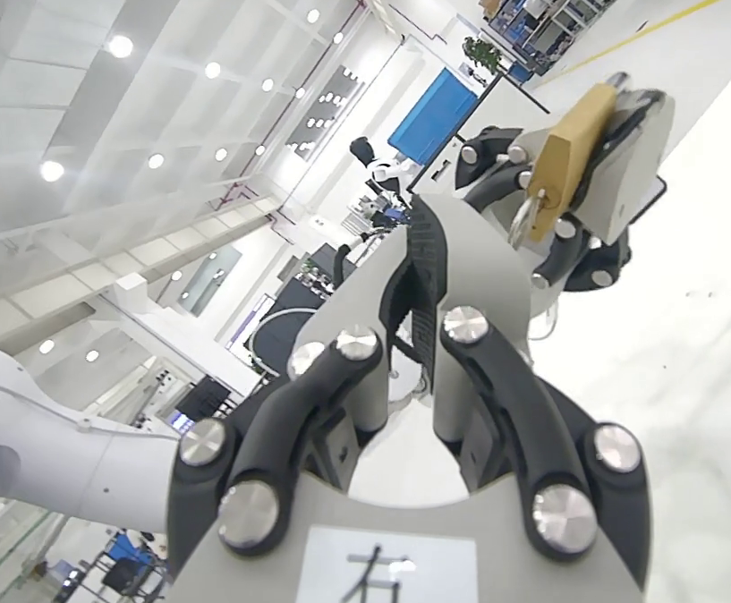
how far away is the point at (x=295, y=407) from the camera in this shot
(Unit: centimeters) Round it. 8 centimetres
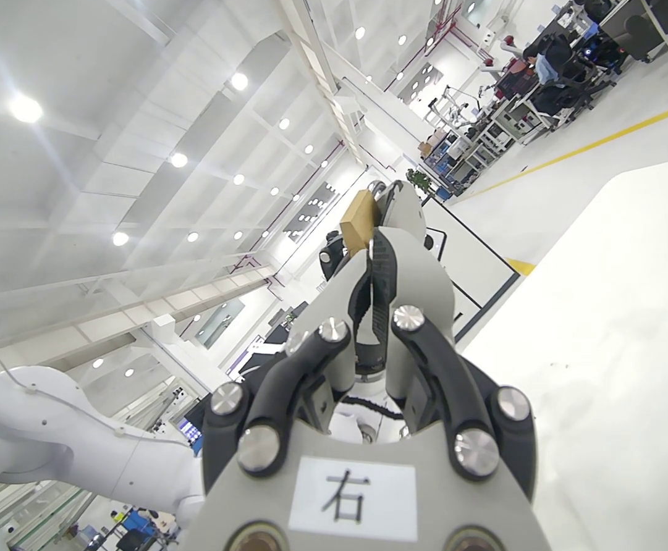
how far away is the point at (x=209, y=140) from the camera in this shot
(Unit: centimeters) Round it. 462 centimetres
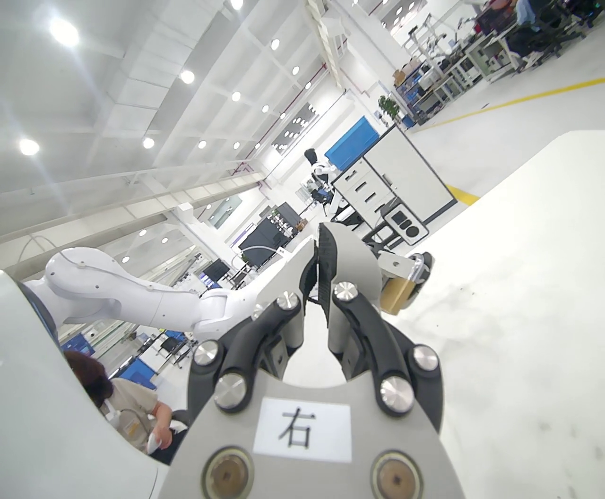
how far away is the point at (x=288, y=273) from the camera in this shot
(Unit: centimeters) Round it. 10 centimetres
